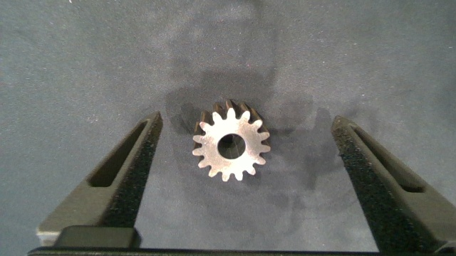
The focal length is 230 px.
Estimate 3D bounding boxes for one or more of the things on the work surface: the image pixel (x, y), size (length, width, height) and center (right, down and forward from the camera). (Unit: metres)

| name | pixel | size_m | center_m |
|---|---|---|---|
| silver metal gear | [229, 140] | [0.041, 0.040, 0.024] | [0.001, 0.005, 0.135] |

